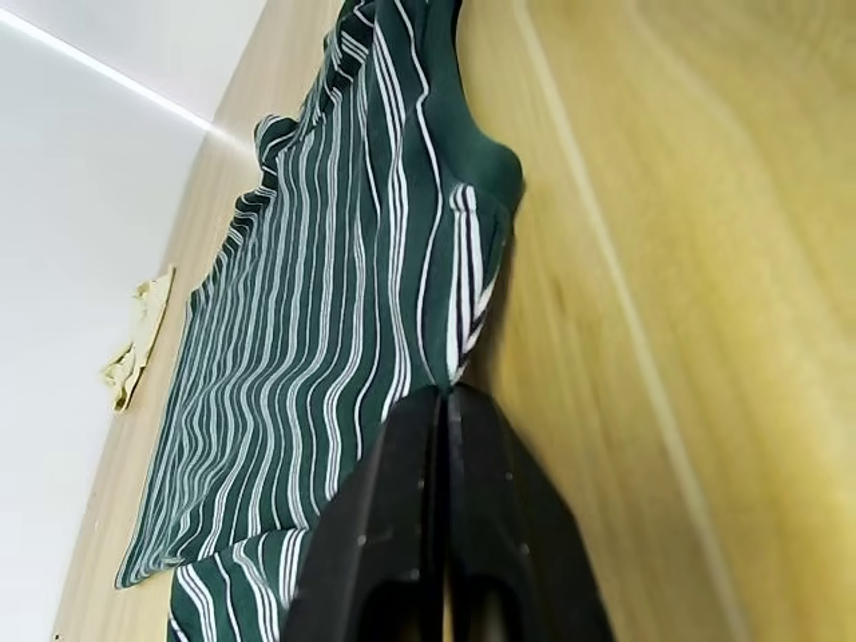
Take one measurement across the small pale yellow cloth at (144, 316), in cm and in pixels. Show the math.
Actual span ≈ 19.9 cm
Edge pixels: (113, 393), (162, 275)
Apparent span = √((162 - 113)² + (393 - 275)²) = 128 px
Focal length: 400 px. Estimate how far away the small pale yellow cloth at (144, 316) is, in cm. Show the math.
Depth = focal length × actual span / apparent span = 400 × 19.9 / 128 = 62.2 cm
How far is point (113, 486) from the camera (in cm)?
48.0
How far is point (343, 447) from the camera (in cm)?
12.6
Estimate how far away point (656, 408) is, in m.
0.074
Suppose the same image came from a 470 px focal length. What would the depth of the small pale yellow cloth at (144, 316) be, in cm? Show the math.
Depth = focal length × actual span / apparent span = 470 × 19.9 / 128 = 73.1 cm
